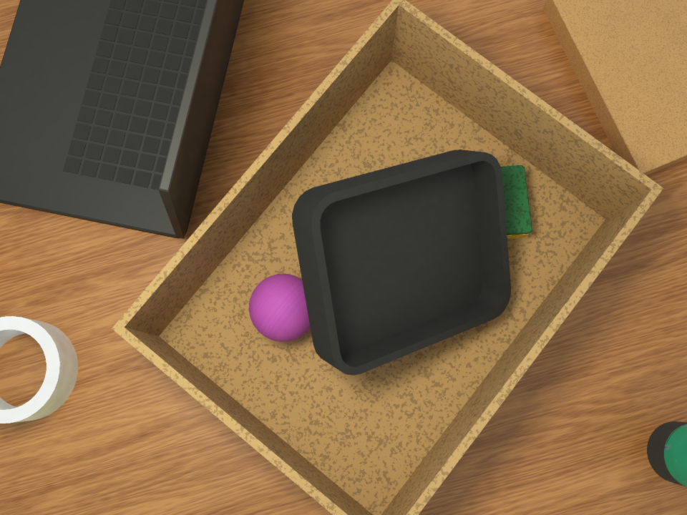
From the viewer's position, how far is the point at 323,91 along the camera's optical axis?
66.2 cm

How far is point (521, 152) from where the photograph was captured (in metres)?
0.764

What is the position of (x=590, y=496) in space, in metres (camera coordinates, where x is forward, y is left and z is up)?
(0.714, -0.243, -0.236)

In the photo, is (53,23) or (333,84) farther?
(53,23)

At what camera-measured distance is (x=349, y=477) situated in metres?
0.716

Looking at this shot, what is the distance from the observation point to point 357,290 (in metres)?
0.662

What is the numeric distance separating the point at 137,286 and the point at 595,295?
0.474 m

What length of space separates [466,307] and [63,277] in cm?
41.8

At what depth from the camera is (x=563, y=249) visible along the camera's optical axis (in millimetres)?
754

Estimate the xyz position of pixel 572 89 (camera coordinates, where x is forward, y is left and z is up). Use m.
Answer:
(0.788, -0.248, 0.182)

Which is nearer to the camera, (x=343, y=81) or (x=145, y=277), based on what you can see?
(x=343, y=81)

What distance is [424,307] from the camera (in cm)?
70.6

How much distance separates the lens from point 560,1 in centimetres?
77.2

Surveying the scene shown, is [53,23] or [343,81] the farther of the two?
[53,23]

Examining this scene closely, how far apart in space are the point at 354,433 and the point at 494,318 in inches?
7.05

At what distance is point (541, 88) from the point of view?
2.586 feet

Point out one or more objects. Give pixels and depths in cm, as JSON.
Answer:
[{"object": "laptop", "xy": [112, 107], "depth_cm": 77.4}, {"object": "tray", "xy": [403, 257], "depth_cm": 68.1}]

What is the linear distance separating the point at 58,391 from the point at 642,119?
646 mm
